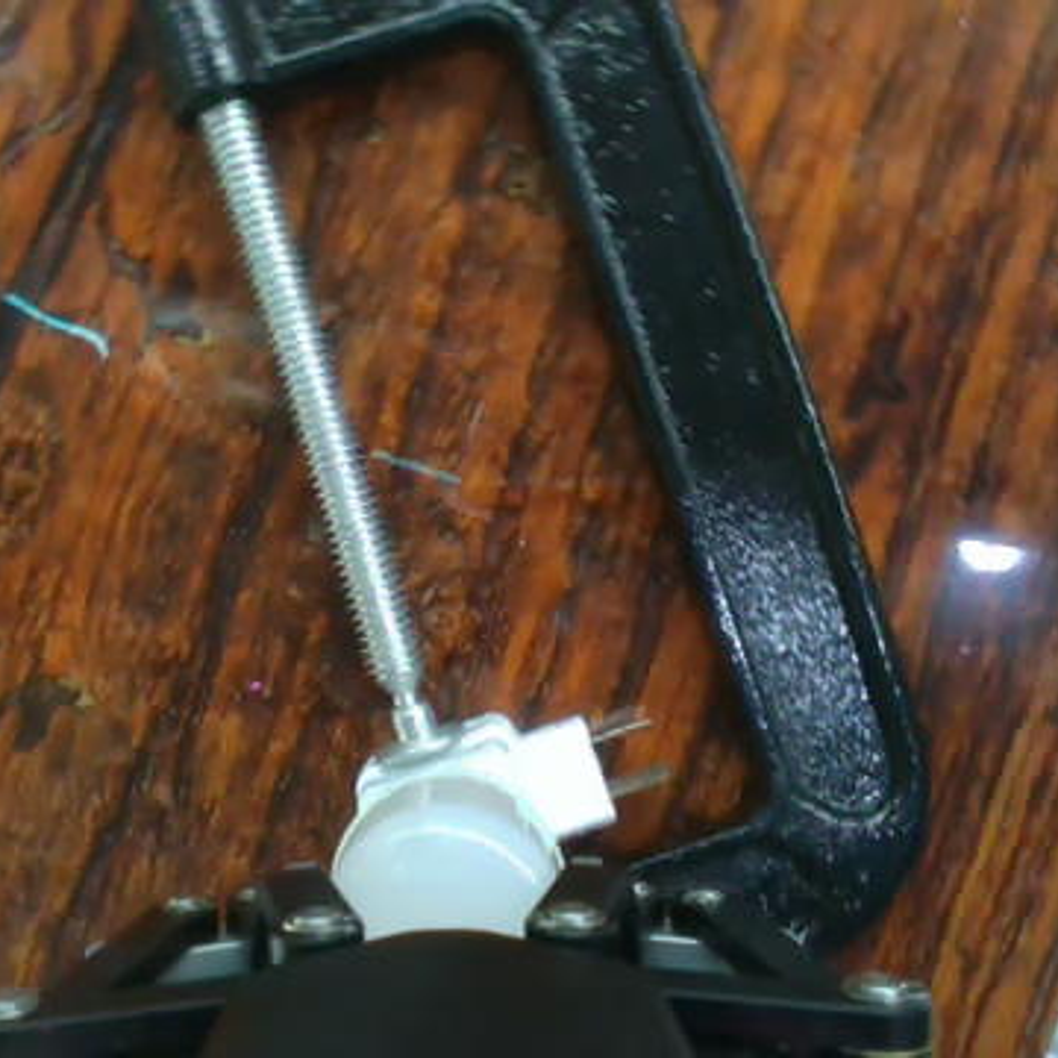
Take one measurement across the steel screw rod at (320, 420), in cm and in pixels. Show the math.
Physical size ≈ 16.4 cm
Edge pixels: (221, 101), (411, 710)
Apparent size = sqrt((411 - 221)^2 + (710 - 101)^2) = 638 px
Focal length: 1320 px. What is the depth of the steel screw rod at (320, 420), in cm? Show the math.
Depth = focal length * physical size / apparent size = 1320 * 16.4 / 638 = 33.9 cm
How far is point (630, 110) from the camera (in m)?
0.35
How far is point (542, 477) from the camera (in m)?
0.36
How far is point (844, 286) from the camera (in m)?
0.36
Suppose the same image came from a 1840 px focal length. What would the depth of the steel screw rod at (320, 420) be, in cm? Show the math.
Depth = focal length * physical size / apparent size = 1840 * 16.4 / 638 = 47.3 cm
